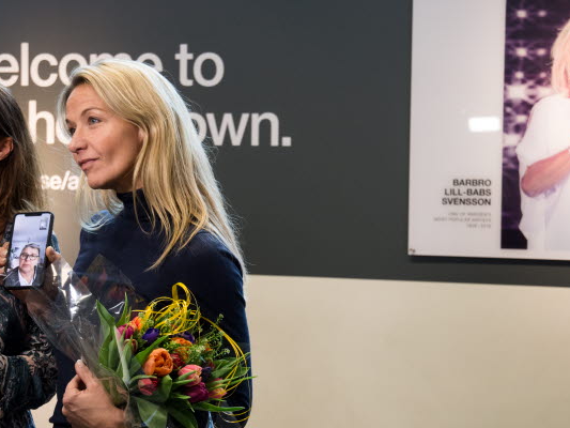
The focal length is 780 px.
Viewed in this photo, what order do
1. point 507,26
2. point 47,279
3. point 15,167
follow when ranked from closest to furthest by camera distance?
point 47,279 → point 15,167 → point 507,26

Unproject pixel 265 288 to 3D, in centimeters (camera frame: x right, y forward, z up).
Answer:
(-9, 346, -33)

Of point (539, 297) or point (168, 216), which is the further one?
point (539, 297)

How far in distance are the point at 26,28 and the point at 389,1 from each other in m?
1.71

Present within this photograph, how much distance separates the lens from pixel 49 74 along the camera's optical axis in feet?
12.0

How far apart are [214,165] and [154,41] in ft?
2.08

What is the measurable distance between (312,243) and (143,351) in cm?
213

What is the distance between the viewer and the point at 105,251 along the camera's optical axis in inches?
65.2

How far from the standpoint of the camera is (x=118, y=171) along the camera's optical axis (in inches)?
63.6

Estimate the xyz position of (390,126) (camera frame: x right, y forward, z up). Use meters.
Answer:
(0.45, 3.31, 0.37)

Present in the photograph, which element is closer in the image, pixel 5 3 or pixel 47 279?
pixel 47 279

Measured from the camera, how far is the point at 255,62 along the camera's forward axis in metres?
3.44

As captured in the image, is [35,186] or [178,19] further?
[178,19]

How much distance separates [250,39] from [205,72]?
0.82ft

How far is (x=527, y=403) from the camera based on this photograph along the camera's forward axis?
323 cm

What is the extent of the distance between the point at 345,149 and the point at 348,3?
0.62 meters

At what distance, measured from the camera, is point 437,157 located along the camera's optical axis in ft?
10.6

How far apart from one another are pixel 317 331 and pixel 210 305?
1.96m

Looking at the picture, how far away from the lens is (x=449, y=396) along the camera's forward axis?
3.29 m

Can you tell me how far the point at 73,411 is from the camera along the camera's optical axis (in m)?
1.36

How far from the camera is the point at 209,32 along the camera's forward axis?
3.48 m

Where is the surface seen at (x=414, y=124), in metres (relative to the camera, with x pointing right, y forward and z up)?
(0.54, 3.26, 0.37)

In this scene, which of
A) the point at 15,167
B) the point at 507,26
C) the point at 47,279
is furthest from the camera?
the point at 507,26
